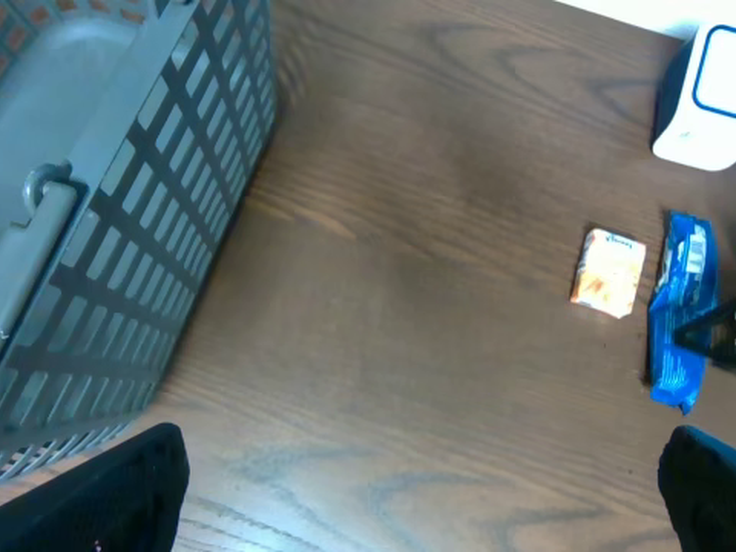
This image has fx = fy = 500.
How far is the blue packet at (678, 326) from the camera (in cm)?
48.9
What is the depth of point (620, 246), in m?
0.476
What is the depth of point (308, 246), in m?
0.473
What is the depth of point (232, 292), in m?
0.454
